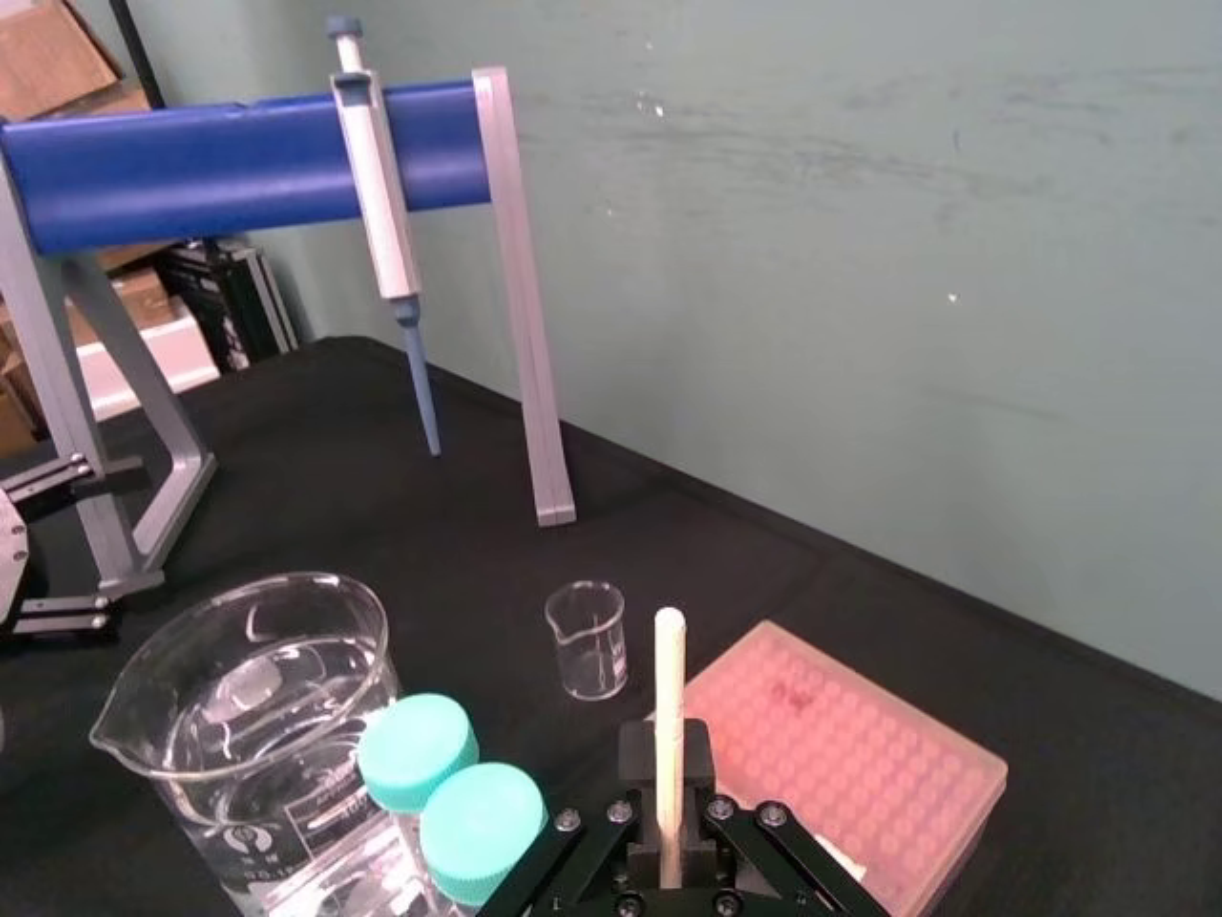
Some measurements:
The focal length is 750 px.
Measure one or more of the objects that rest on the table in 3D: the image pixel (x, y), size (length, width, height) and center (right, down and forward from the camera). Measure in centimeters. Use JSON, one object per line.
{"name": "small glass beaker", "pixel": [585, 619], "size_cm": [3.9, 3.7, 5.0], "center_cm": [-1.0, 9.5, 38.6]}

